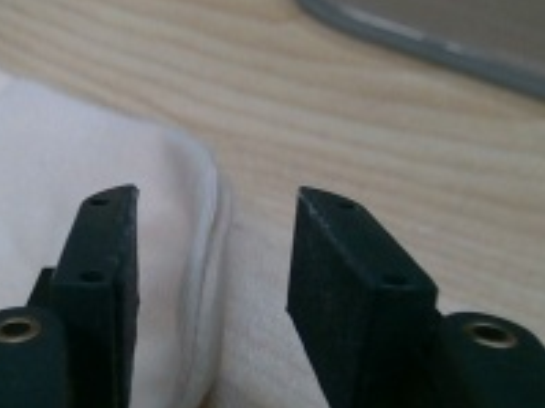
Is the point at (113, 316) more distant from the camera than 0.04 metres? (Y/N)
Y
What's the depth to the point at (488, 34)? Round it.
0.20 metres
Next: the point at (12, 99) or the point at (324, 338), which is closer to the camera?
the point at (324, 338)
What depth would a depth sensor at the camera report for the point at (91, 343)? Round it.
0.07 metres
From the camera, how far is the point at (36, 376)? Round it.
0.06 metres
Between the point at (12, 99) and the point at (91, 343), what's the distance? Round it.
0.11 metres
